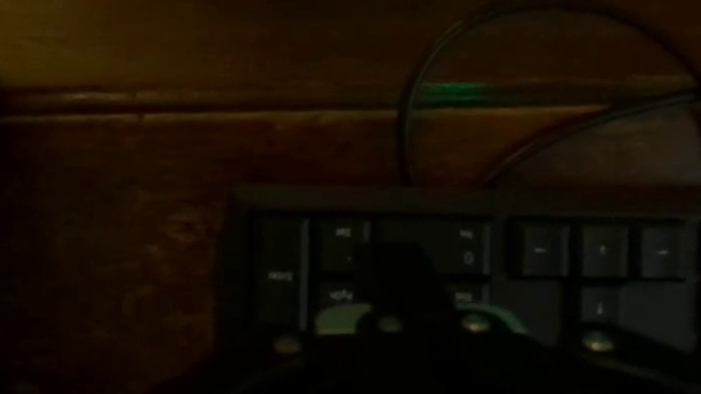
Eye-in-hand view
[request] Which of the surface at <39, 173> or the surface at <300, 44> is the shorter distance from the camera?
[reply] surface at <39, 173>
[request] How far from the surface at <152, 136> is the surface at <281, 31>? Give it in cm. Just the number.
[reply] 91
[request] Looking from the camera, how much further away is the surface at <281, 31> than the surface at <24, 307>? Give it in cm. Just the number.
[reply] 88
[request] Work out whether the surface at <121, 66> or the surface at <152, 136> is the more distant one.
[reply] surface at <121, 66>
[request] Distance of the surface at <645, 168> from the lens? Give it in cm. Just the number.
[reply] 27
